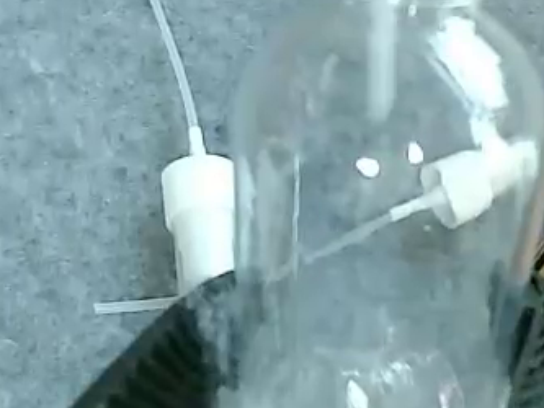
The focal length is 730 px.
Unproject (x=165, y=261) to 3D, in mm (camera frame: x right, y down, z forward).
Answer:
(-31, 17, 232)

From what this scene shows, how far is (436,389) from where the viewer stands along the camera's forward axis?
0.131 meters

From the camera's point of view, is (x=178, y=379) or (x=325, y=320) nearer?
(x=178, y=379)

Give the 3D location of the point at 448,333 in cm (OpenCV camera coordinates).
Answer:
(3.2, 2.4, 13.2)

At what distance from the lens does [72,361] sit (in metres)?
0.218

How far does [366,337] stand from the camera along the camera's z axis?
134mm

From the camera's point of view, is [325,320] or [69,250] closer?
[325,320]

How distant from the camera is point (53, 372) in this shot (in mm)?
217

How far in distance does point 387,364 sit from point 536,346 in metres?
0.036

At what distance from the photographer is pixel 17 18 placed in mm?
272

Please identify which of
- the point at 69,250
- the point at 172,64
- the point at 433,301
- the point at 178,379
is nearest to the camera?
the point at 178,379

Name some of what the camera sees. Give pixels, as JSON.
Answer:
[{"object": "clear bottle", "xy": [379, 278]}]

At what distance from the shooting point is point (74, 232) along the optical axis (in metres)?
0.236

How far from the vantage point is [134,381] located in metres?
0.099

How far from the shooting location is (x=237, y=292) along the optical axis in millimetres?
116

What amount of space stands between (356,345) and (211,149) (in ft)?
0.424

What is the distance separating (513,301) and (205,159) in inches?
5.30
